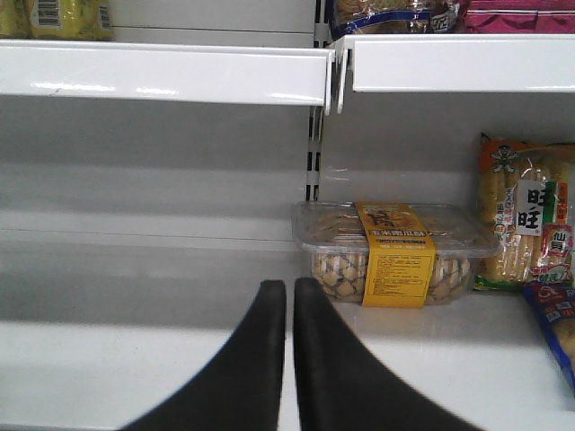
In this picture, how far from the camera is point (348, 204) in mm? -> approx. 632 millimetres
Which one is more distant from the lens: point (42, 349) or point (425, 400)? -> point (42, 349)
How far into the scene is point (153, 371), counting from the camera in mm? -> approx. 436 millimetres
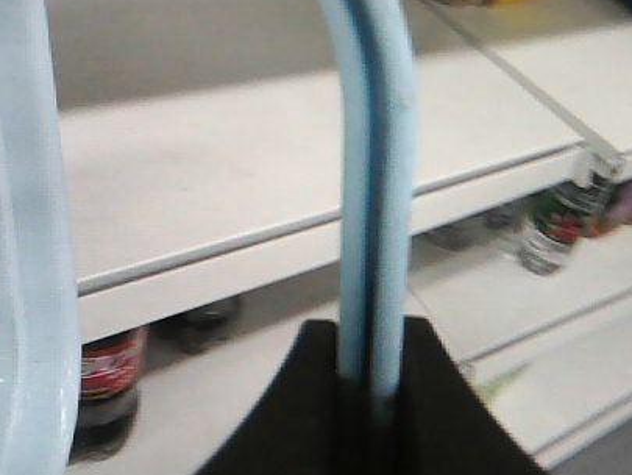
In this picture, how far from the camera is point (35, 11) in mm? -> approx. 243 millimetres
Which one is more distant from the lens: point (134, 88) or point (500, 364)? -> point (500, 364)
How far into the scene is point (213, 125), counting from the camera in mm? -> approx. 529 millimetres
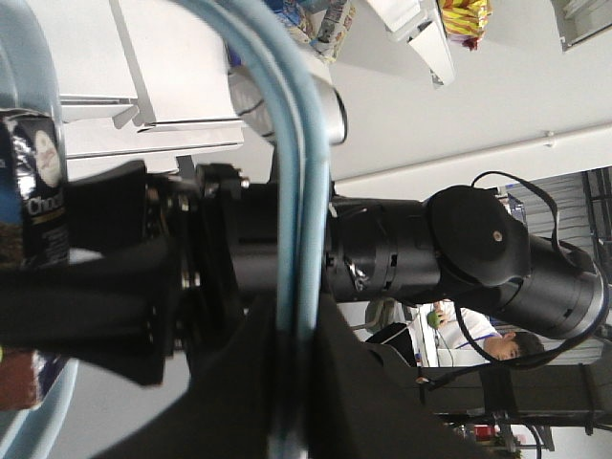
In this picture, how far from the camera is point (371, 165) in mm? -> approx. 1471 millimetres
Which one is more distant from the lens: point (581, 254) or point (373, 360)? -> point (581, 254)
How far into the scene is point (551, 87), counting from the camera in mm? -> approx. 1268 millimetres
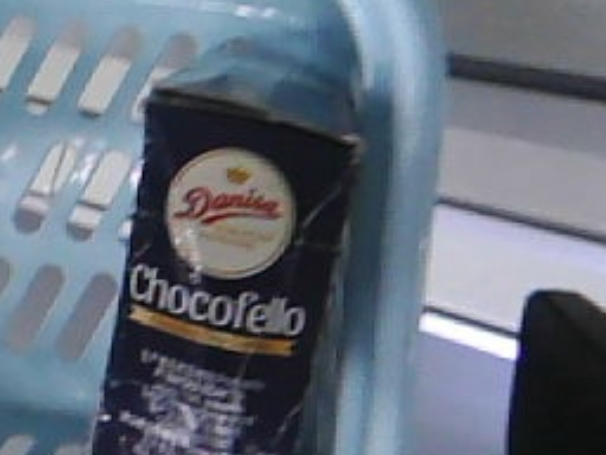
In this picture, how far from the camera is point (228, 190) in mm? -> approx. 210 millimetres
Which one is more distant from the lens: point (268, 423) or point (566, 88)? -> point (566, 88)
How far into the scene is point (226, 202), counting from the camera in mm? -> approx. 211 millimetres
